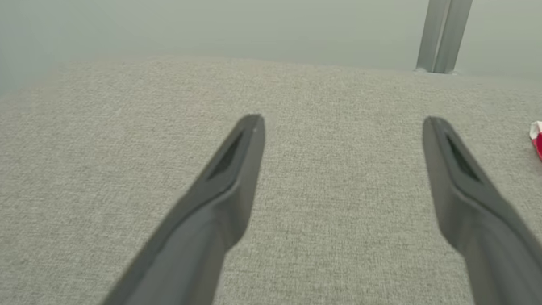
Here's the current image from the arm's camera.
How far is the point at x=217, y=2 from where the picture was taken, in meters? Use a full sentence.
Measured from the camera, the point at x=217, y=2 is 0.723m away.

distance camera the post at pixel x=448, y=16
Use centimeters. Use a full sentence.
The z-distance from the camera to the post at pixel x=448, y=16 is 66.6cm.

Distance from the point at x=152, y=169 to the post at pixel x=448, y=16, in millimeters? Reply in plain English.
Straight-line distance, the post at pixel x=448, y=16 to the point at x=152, y=169: 609mm.

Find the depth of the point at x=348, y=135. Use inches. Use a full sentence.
Seen from the camera, the point at x=348, y=135 lies at a depth of 12.8in.

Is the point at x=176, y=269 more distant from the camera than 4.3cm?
Yes

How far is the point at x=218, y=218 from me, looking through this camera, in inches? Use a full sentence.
Seen from the camera, the point at x=218, y=218 lies at a depth of 3.2in.

